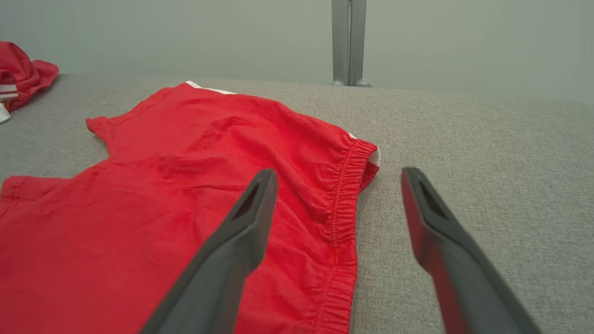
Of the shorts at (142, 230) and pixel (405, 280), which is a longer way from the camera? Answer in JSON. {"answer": "shorts at (142, 230)"}
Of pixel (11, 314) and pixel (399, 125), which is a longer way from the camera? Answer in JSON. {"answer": "pixel (399, 125)"}
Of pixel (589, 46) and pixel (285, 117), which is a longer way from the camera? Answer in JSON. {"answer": "pixel (589, 46)"}
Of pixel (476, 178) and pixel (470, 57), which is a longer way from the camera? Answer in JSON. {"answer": "pixel (470, 57)"}
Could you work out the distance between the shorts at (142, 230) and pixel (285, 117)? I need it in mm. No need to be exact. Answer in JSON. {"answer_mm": 140}
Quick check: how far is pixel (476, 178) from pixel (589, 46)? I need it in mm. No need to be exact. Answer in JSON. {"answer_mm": 571}
